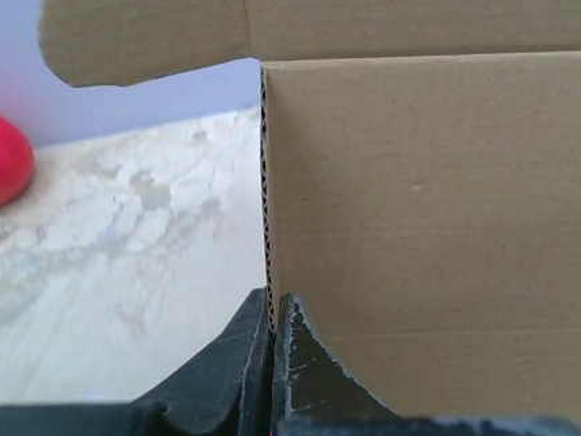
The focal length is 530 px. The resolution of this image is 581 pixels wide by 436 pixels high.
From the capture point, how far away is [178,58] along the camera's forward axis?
0.126 m

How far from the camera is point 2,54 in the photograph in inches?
15.83

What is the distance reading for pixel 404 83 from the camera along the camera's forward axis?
0.135 metres

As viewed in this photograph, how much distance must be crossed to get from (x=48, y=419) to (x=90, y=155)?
1.516 feet

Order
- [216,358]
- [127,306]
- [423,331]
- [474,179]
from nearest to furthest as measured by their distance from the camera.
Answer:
[216,358]
[474,179]
[423,331]
[127,306]

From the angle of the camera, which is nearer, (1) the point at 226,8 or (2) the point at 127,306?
(1) the point at 226,8

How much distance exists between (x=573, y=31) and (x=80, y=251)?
36.6cm

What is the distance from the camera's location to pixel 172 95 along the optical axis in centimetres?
46.2

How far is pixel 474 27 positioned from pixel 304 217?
6.8 centimetres

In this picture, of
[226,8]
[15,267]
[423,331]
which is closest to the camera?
[226,8]

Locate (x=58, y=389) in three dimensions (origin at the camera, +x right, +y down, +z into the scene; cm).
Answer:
(-14.8, 10.9, 33.9)

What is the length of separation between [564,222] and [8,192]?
0.405m

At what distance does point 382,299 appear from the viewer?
163mm

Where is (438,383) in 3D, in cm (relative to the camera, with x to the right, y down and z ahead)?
(4.9, 5.4, 17.1)

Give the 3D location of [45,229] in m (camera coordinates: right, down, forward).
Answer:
(-0.191, 0.009, 0.417)

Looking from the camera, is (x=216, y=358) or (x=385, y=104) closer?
(x=216, y=358)

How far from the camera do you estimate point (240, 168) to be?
441 mm

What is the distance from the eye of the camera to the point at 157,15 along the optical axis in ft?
0.392

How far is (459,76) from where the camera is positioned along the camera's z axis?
133 mm

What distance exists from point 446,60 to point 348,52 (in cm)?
2.5

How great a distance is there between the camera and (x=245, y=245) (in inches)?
15.57

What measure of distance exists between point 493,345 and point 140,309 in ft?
0.875

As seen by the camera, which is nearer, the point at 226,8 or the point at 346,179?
the point at 226,8
